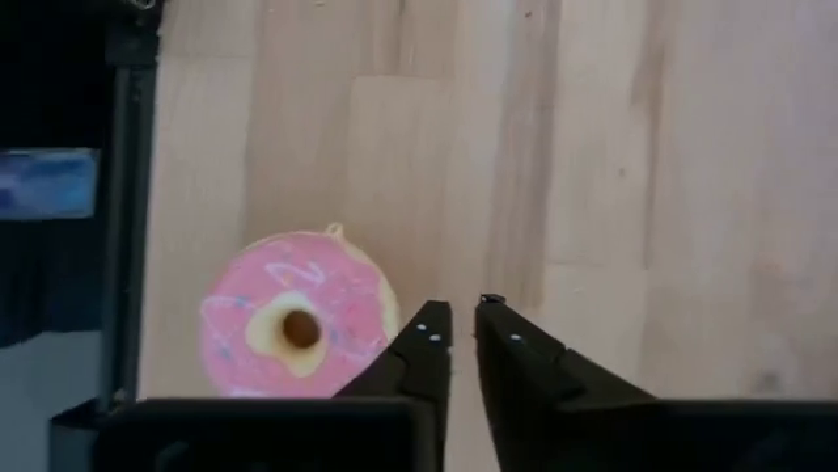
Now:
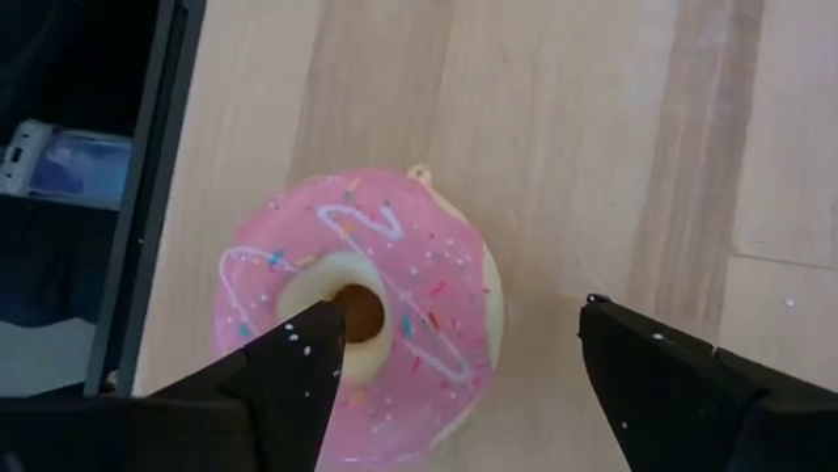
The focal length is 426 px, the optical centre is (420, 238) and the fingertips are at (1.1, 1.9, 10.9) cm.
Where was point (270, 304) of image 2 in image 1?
[241, 332]
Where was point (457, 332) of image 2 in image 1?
[366, 336]
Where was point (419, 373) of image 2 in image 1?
[346, 364]
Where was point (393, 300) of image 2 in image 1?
[324, 322]
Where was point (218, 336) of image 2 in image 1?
[205, 359]
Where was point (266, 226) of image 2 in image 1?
[231, 280]
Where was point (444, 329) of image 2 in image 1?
[358, 335]
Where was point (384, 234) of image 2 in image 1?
[313, 280]
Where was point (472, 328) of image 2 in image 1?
[375, 332]
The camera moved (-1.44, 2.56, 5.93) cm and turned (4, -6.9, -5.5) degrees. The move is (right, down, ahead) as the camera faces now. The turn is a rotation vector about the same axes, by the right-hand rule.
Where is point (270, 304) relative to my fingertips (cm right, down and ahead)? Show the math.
Same point in image 1: (241, 332)
Lens distortion: small
Corrected for the turn = (241, 332) rotated by (-4, 6.9, 5.5) degrees = (287, 344)
Shift in y = 344 − 304 = 40 px
Pixels from centre = 344 − 238 = 106 px
Depth = (focal length × move down − pixels from centre × move ahead) / shift = (426 × 2.56 − 106 × 5.93) / 40 = (1090.56 − 628.58) / 40 = 461.98 / 40 = 11.5 cm
Right of the camera = (x − centre x) × depth / focal length = (270 − 420) × 11.5 / 426 = -4.0 cm
Down from the camera = (y − centre y) × depth / focal length = (304 − 238) × 11.5 / 426 = 1.8 cm
Offset = (right, down, depth) − fingertips = (-4.0, 1.8, 11.5) − (1.1, 1.9, 10.9) = (-5.1, -0.1, 0.6) cm
Between the fingers? no
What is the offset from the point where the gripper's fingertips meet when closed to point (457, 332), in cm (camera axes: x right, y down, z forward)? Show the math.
Same point in image 1: (366, 336)
Lens distortion: small
Corrected for the turn = (366, 336) rotated by (-4, 6.9, 5.5) degrees = (406, 364)
Shift in x = 406 − 457 = -51 px
Pixels from centre = 406 − 420 = -14 px
Depth = (focal length × move right − pixels from centre × move ahead) / shift = (426 × (-1.44) − (-14) × 5.93) / (-51) = (-613.44 − (-83.02)) / (-51) = -530.42 / (-51) = 10.4 cm
Right of the camera = (x − centre x) × depth / focal length = (457 − 420) × 10.4 / 426 = 0.9 cm
Down from the camera = (y − centre y) × depth / focal length = (332 − 238) × 10.4 / 426 = 2.3 cm
Offset = (right, down, depth) − fingertips = (0.9, 2.3, 10.4) − (1.1, 1.9, 10.9) = (-0.2, 0.4, -0.5) cm
Between the fingers? yes
